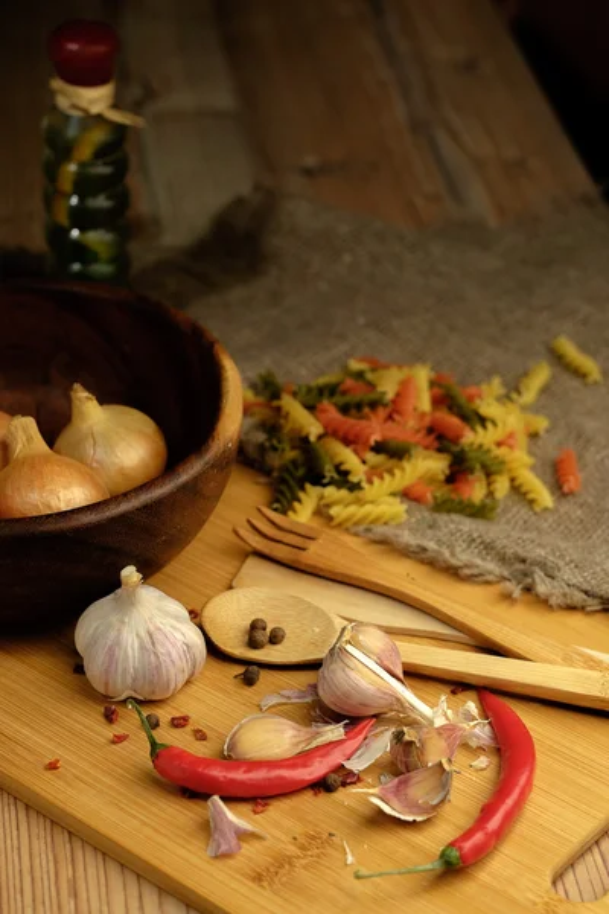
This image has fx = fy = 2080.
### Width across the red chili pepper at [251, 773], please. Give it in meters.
0.013

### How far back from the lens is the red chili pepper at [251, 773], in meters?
0.809

